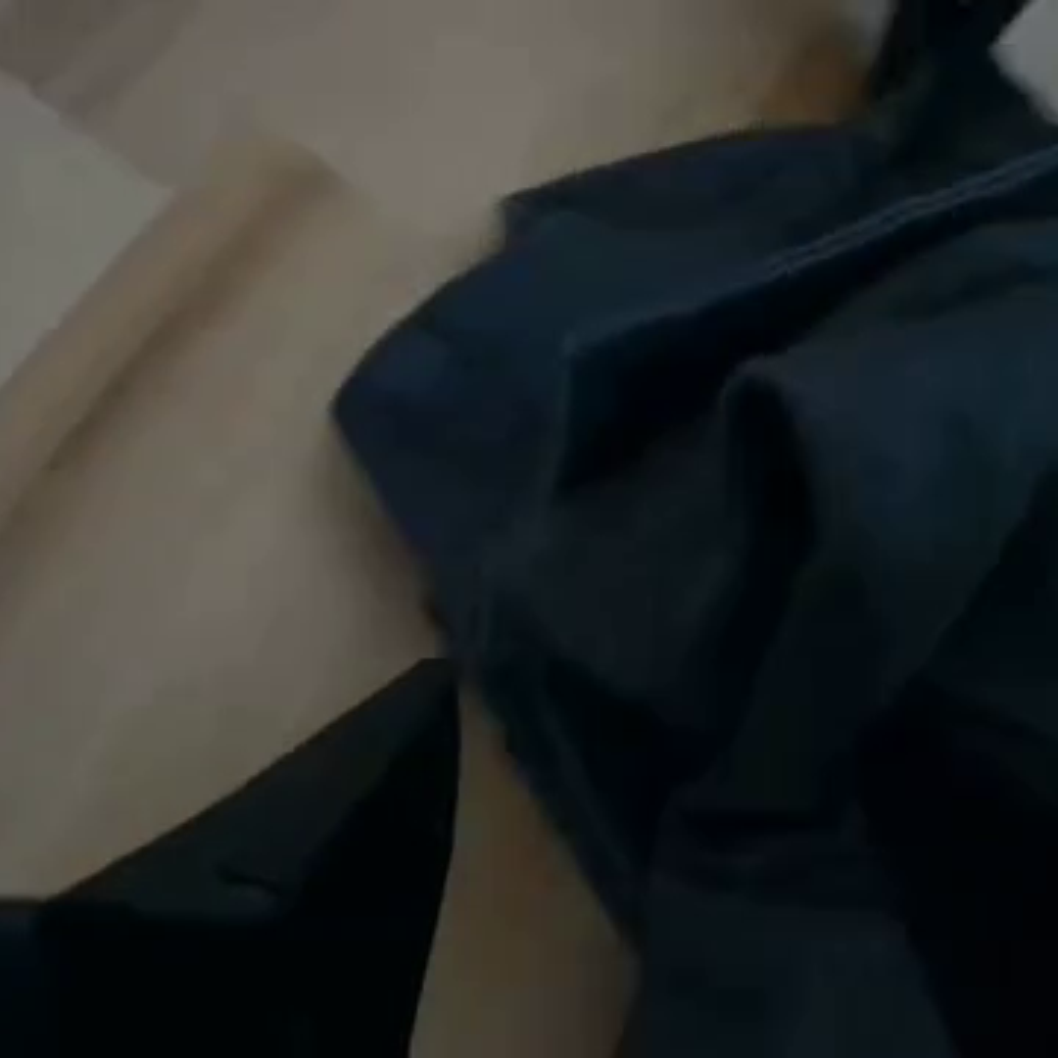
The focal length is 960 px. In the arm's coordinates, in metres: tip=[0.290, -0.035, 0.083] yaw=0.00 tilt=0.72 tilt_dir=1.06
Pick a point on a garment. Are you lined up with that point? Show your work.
Garment: pixel (906, 430)
Spot straight below the gripper: (460, 745)
Offset right in the picture ≈ 0.025 m
Offset up in the picture ≈ 0.033 m
Picture right, in the arm's axes = (cos(yaw), sin(yaw)) = (cos(0.00), sin(0.00)) = (1.000, 0.000)
Picture up, in the arm's axes = (-sin(yaw), cos(yaw)) = (0.000, 1.000)
Move = offset right × picture right + offset up × picture up = 0.025 × (1.000, 0.000) + 0.033 × (0.000, 1.000) = (0.025, 0.033) m
New position = tip + move = (0.290, -0.035) + (0.025, 0.033) = (0.315, -0.002) m
Distance to move = √(0.025² + 0.033²) = 0.041 m
Lined up (within 0.02 m)? 0.041 ≥ 0.02, so no
